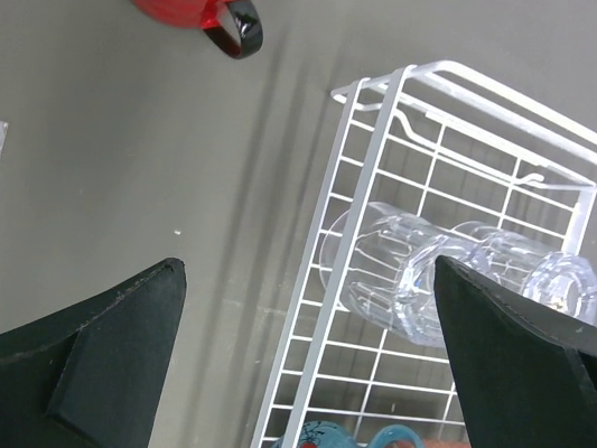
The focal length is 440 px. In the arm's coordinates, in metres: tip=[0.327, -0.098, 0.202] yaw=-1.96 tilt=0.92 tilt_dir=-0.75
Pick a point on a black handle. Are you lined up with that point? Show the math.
Black handle: pixel (243, 11)
Spot straight below the gripper: (205, 230)
Offset right in the picture ≈ 0.006 m
Offset up in the picture ≈ 0.127 m
Picture right, in the arm's axes = (cos(yaw), sin(yaw)) = (cos(-1.96), sin(-1.96)) = (-0.379, -0.925)
Picture up, in the arm's axes = (-sin(yaw), cos(yaw)) = (0.925, -0.379)
Move = offset right × picture right + offset up × picture up = 0.006 × (-0.379, -0.925) + 0.127 × (0.925, -0.379) = (0.115, -0.054) m
Target = tip + move = (0.327, -0.098) + (0.115, -0.054) = (0.442, -0.152) m
Distance to move = √(0.115² + (-0.054)²) = 0.127 m
Lined up (within 0.02 m)? 0.127 ≥ 0.02, so no
